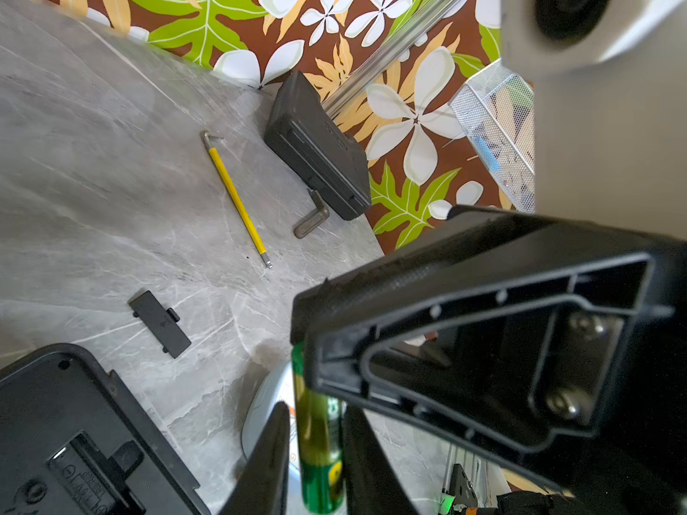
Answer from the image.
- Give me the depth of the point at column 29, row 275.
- 6.7 in.
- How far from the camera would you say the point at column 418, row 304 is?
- 2.7 in.
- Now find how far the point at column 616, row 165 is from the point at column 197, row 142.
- 14.9 in.
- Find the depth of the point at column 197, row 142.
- 13.5 in.
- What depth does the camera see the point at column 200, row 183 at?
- 12.6 in.
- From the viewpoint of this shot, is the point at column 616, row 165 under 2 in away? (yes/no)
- No.
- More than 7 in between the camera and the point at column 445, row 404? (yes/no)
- No.
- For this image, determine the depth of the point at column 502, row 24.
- 3.5 in.
